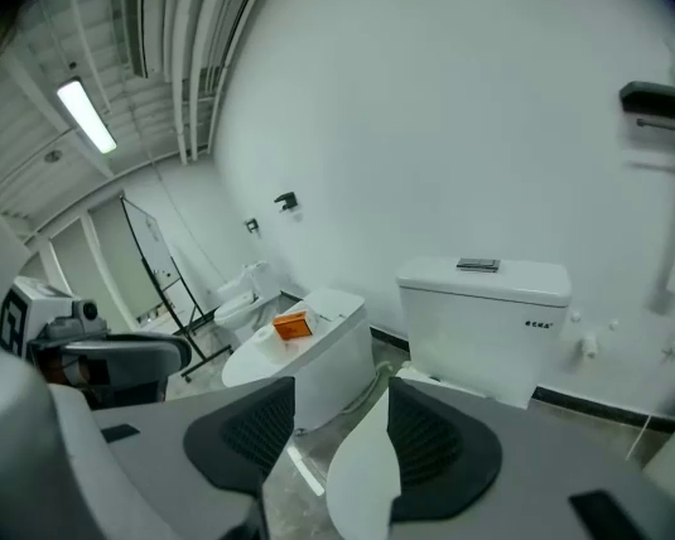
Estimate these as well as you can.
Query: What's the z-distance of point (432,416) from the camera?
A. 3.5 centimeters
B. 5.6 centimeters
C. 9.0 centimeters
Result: B. 5.6 centimeters
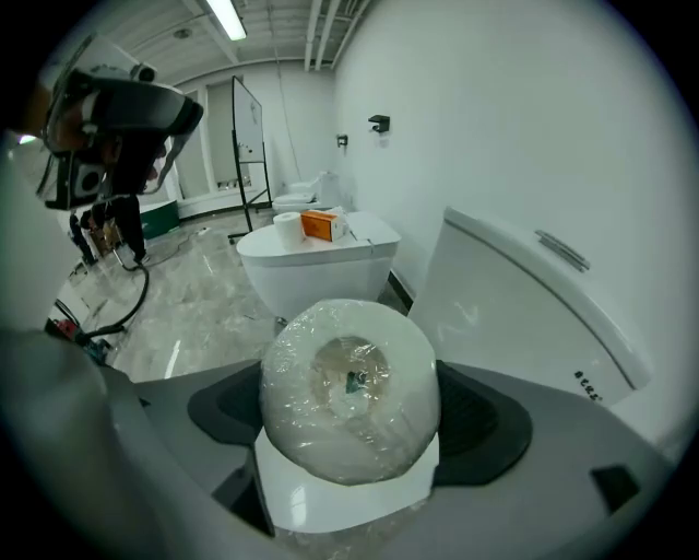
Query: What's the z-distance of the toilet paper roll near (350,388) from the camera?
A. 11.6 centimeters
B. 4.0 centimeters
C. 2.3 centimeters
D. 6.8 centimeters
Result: D. 6.8 centimeters
